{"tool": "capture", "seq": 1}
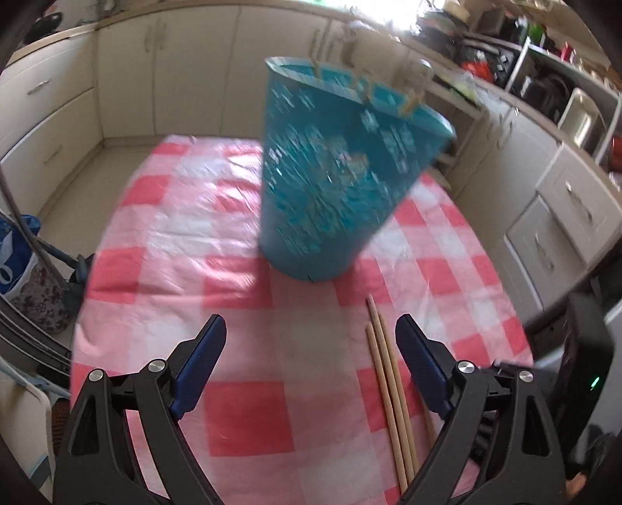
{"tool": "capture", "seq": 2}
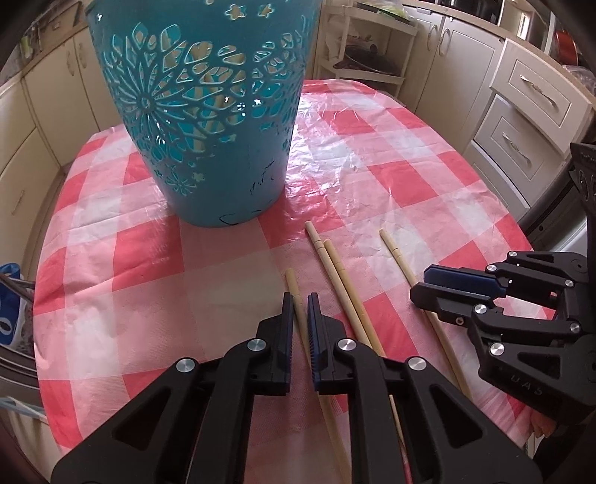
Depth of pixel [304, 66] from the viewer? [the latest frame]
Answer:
Roughly 9.8 cm.
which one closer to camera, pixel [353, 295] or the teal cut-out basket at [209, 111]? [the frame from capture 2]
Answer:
The teal cut-out basket at [209, 111] is the nearer one.
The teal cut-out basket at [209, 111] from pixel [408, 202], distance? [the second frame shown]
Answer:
17.2 cm
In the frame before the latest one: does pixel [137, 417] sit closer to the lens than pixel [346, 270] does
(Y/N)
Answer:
Y
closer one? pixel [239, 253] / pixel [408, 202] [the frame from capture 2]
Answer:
Pixel [239, 253] is closest.
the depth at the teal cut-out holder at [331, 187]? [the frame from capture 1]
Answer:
Depth: 12.8 cm.
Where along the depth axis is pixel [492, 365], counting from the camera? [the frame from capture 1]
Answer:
15.1 cm.
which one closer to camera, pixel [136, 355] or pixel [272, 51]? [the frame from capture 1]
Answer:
Pixel [136, 355] is nearer the lens.
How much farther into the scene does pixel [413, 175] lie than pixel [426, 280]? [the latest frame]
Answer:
The gap is 6.7 cm.
